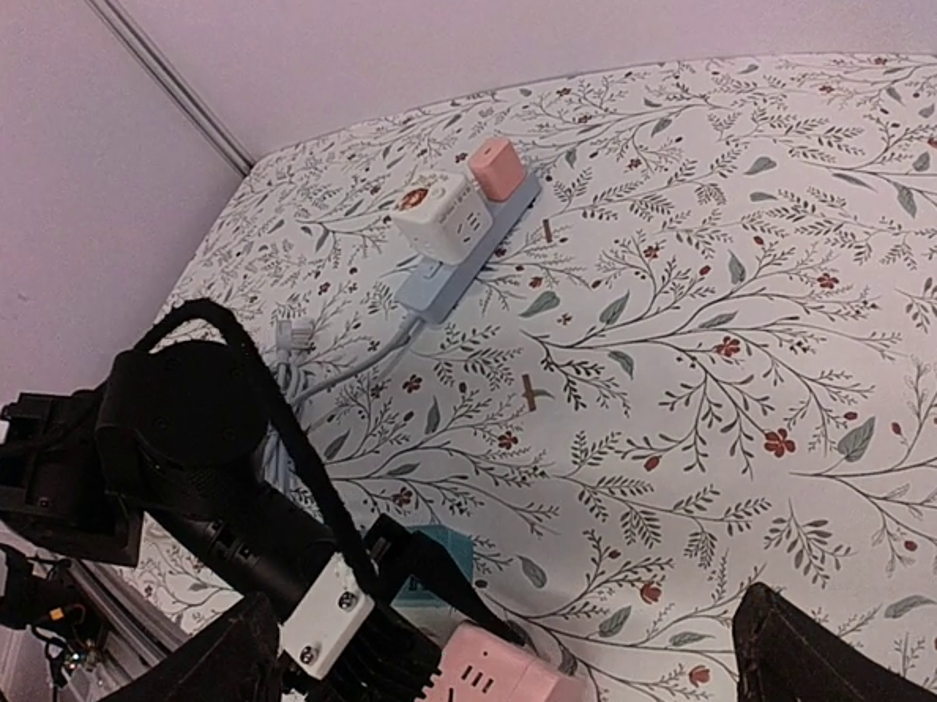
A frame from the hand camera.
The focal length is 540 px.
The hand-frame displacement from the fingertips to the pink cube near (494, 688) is 0 cm to the left, 15 cm down and 7 cm forward.
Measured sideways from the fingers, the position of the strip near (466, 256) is 3 cm to the left.
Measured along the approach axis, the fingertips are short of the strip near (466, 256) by 37 cm.
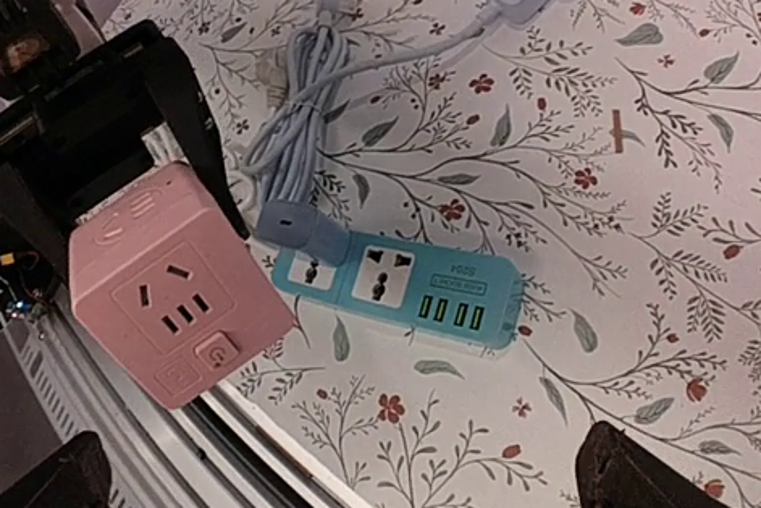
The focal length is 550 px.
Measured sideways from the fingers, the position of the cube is 5 cm to the left.
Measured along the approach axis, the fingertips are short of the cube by 8 cm.
